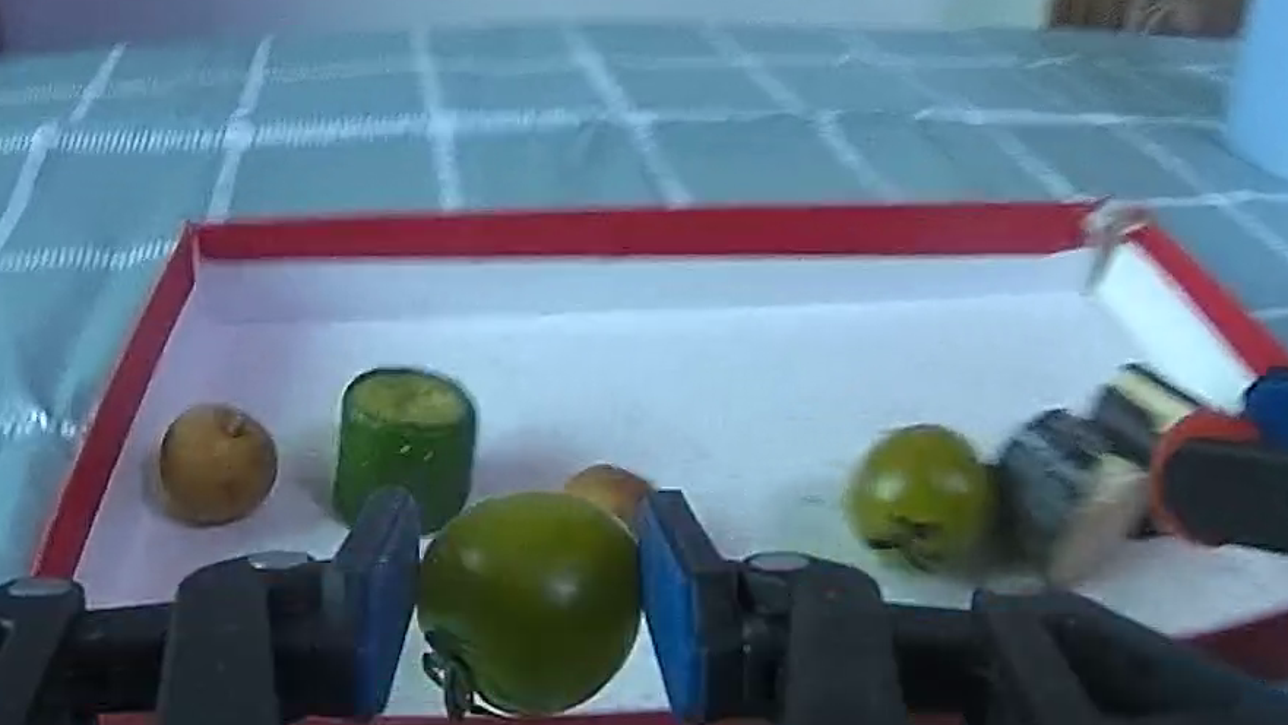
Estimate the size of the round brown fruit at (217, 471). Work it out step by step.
Real size ≈ 2.8 cm
Endpoints: (217, 404), (217, 524)
Apparent size = 524 - 404 = 120 px
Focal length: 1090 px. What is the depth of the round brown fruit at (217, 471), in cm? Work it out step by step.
Distance from the camera = focal length · real size / apparent size = 1090 · 2.8 / 120 = 25.4 cm
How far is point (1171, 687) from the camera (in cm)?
7.3
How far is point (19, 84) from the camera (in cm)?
54.3
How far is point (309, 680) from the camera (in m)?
0.097
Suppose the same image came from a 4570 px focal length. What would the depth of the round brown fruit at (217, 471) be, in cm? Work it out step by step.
Distance from the camera = focal length · real size / apparent size = 4570 · 2.8 / 120 = 106.6 cm
